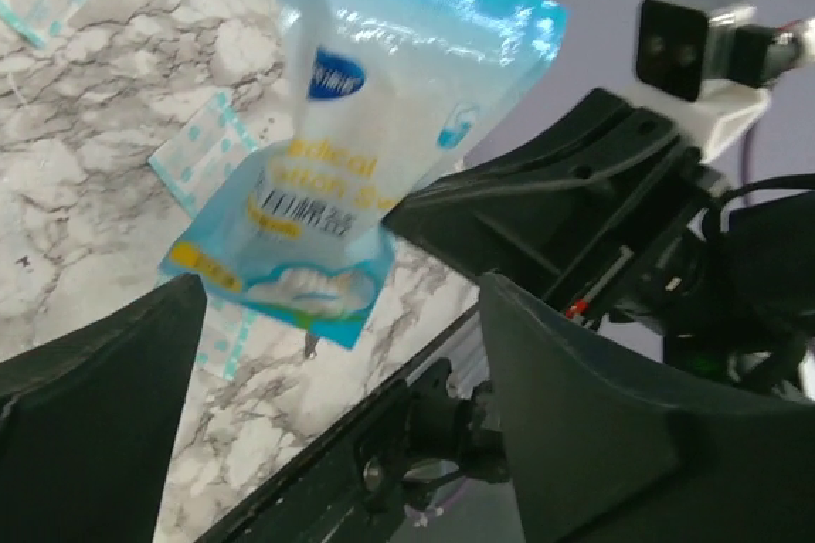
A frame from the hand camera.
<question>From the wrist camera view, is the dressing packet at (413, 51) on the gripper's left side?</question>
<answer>No.</answer>
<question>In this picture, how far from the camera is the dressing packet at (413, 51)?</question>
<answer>Approx. 16.2 cm.</answer>
